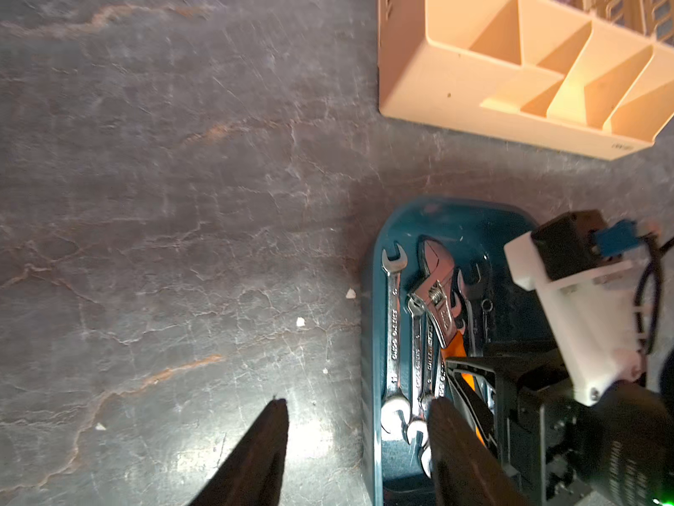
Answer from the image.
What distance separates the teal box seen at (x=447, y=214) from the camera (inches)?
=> 9.1 inches.
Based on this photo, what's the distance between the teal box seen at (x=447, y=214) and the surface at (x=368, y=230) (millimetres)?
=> 72 millimetres.
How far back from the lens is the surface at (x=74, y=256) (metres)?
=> 0.214 metres.
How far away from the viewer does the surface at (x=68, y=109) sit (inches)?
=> 8.8 inches.
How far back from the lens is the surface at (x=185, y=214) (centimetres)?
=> 23.3 centimetres.
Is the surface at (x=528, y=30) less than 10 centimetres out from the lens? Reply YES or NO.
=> NO.
